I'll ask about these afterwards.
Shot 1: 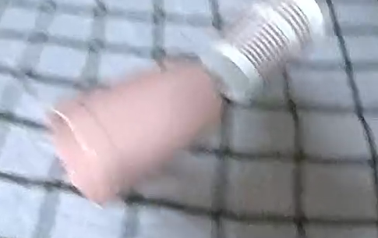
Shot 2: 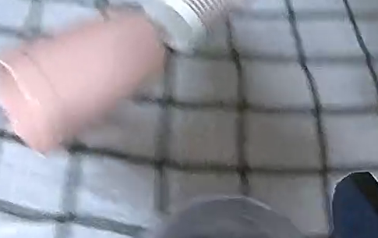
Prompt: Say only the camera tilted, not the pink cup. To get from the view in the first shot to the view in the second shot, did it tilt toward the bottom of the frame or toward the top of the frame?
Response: toward the bottom of the frame

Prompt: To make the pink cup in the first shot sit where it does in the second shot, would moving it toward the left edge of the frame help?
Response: yes

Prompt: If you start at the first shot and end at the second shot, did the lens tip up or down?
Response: down

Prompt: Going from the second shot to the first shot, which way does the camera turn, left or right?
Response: left

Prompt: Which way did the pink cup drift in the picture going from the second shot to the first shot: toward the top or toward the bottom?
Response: toward the bottom

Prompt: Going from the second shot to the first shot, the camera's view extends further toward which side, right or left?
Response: left

